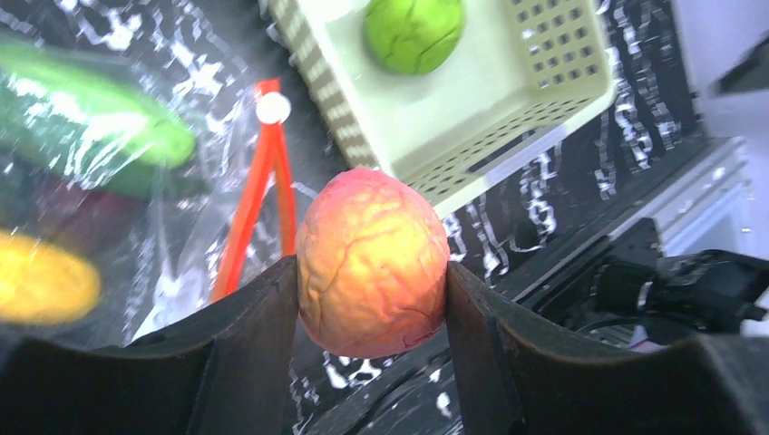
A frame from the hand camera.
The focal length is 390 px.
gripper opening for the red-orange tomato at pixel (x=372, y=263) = 5.0cm
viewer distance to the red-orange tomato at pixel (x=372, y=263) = 12.0cm
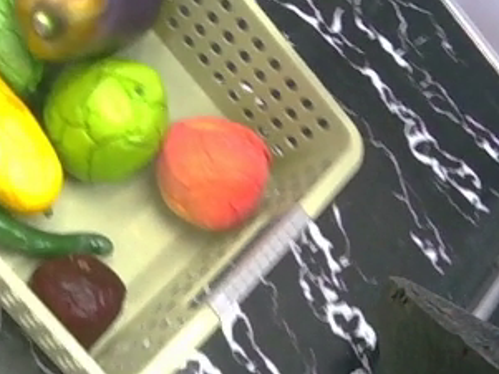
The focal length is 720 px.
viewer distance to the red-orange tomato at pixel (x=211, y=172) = 39.4cm
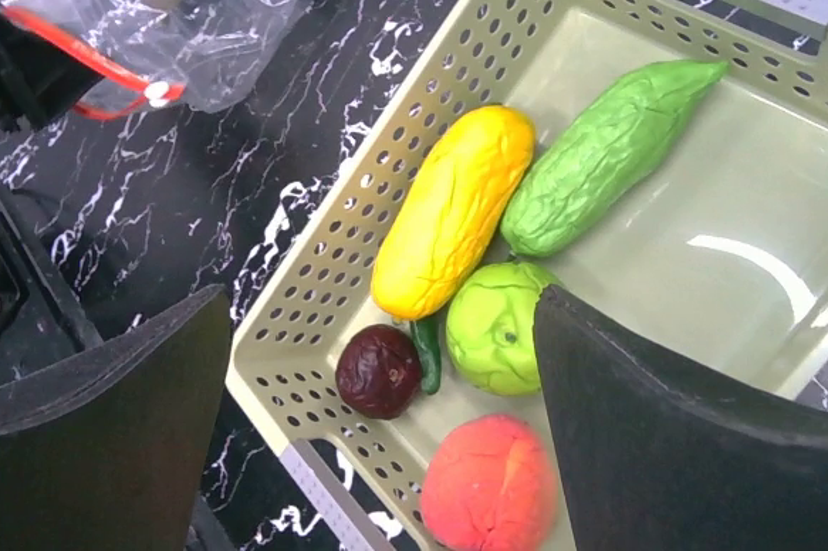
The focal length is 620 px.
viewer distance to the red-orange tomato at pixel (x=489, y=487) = 27.3cm
